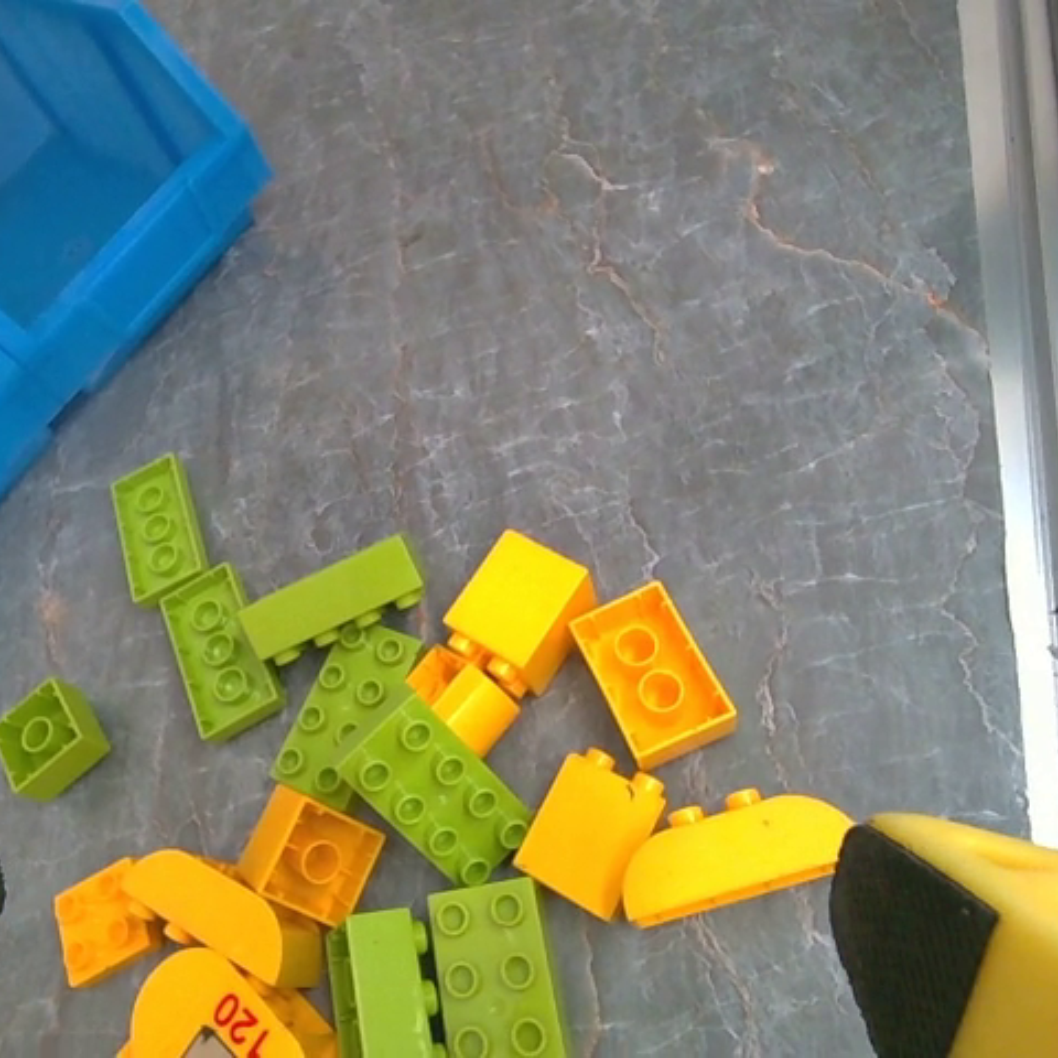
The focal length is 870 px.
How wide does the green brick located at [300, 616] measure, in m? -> 0.020 m
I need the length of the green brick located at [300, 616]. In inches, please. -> 2.5 in
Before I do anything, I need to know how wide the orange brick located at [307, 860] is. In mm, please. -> 39 mm
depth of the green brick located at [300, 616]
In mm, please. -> 302 mm
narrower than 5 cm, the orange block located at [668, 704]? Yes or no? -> yes
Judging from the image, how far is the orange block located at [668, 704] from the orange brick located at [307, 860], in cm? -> 12.0 cm
